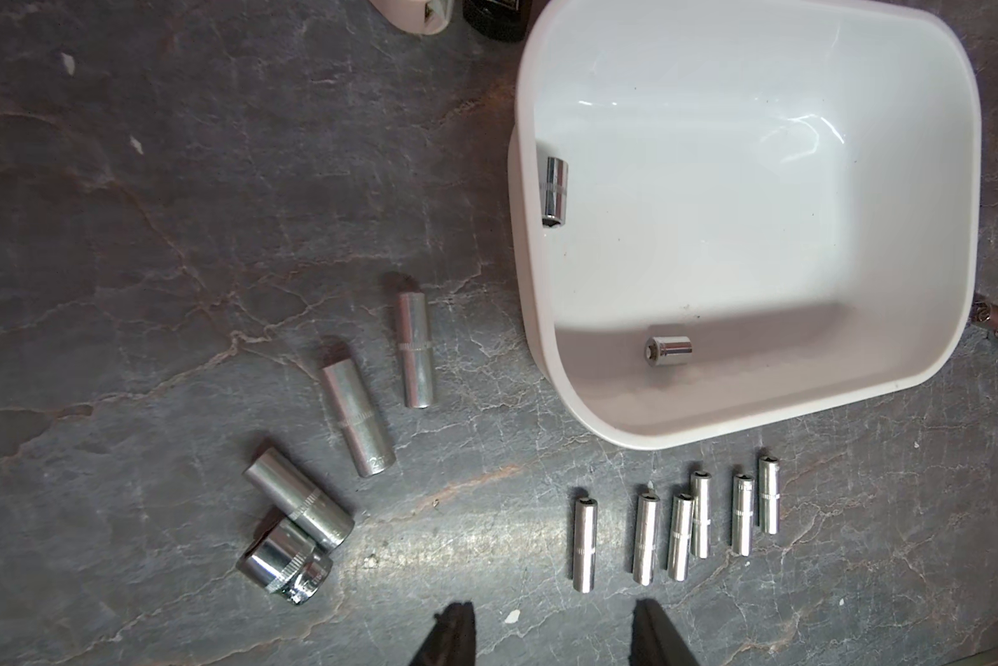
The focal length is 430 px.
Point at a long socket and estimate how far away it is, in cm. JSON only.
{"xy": [362, 428], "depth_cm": 18.4}
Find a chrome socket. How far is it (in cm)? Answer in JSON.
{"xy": [278, 479], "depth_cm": 17.7}
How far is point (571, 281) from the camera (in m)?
0.219
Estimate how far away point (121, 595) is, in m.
0.173
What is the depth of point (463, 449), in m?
0.213
